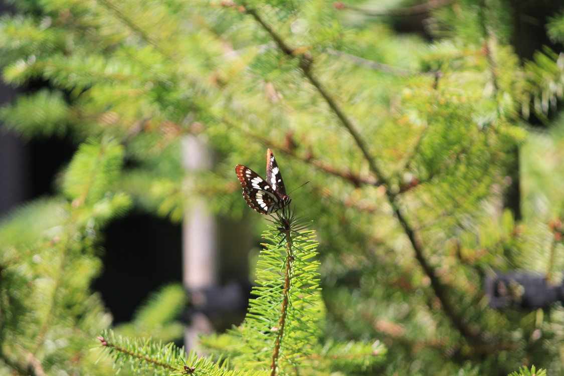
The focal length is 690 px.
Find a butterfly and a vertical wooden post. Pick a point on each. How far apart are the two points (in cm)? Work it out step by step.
Butterfly: at (264, 188), depth ≈ 37.4 cm
Vertical wooden post: at (197, 236), depth ≈ 68.1 cm
Offset in the image plane ≈ 8.8 cm
Depth offset = 68.1 − 37.4 = 30.7 cm
Distance = √(offset in the image plane² + depth offset²) = √(8.8² + 30.7²) = 31.9 cm
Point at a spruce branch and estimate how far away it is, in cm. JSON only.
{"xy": [376, 169], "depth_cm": 43.4}
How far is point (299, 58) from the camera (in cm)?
42.5
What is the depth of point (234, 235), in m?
0.68
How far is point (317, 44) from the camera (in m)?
0.42
